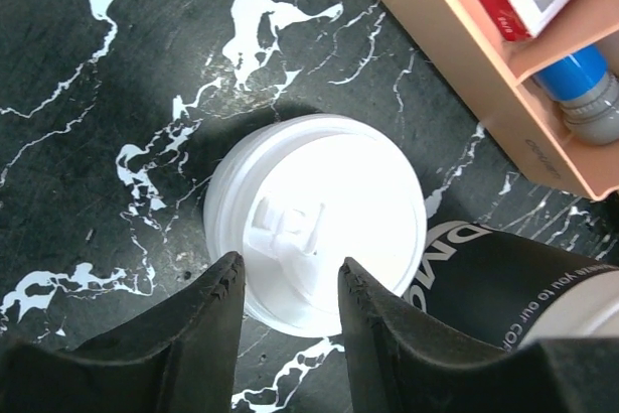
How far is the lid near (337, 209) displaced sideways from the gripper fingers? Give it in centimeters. 1.8 to the right
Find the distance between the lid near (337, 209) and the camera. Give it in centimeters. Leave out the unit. 16.1
